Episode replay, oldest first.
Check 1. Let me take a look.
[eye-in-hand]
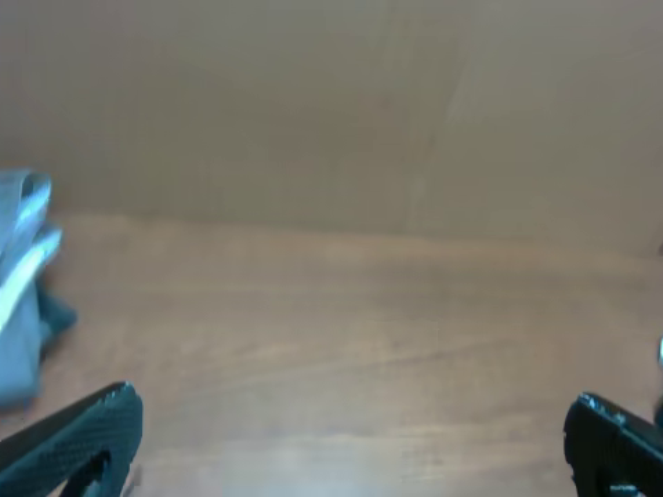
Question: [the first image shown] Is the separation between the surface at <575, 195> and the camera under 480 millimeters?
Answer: No.

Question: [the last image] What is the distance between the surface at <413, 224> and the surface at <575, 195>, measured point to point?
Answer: Approximately 330 millimeters.

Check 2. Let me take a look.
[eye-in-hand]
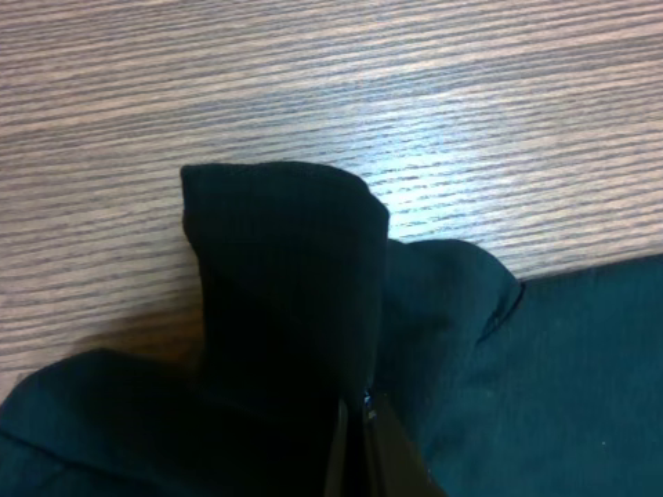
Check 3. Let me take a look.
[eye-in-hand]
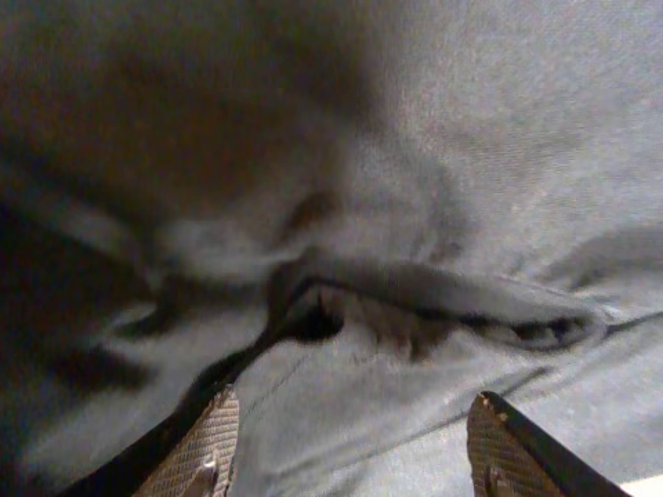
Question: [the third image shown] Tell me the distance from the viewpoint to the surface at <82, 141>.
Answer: Approximately 103 millimeters.

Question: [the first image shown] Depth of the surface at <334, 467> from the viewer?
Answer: Approximately 417 millimeters.

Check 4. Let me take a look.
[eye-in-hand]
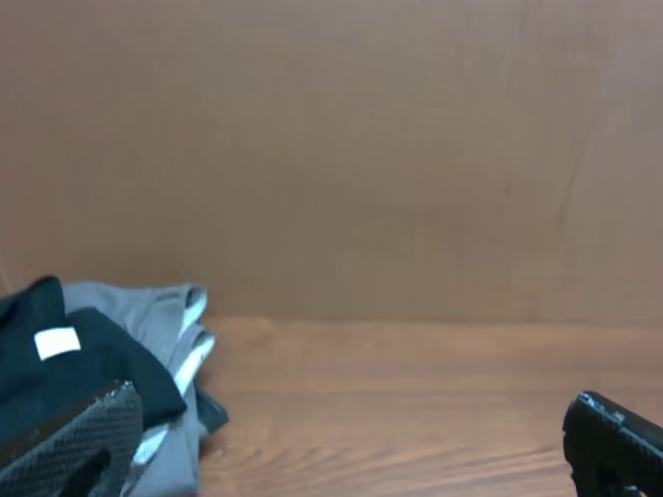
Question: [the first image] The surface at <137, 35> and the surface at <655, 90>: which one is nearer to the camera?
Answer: The surface at <137, 35>.

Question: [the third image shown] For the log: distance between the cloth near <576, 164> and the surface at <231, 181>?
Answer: Approximately 93 millimeters.

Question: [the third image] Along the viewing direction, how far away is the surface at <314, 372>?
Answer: Approximately 137 millimeters.

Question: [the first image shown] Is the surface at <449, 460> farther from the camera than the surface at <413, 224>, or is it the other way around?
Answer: The surface at <413, 224>.

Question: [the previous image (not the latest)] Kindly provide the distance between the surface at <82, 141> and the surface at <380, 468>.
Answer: Approximately 153 millimeters.

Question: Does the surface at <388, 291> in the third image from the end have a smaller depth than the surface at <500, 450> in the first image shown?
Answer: Yes.

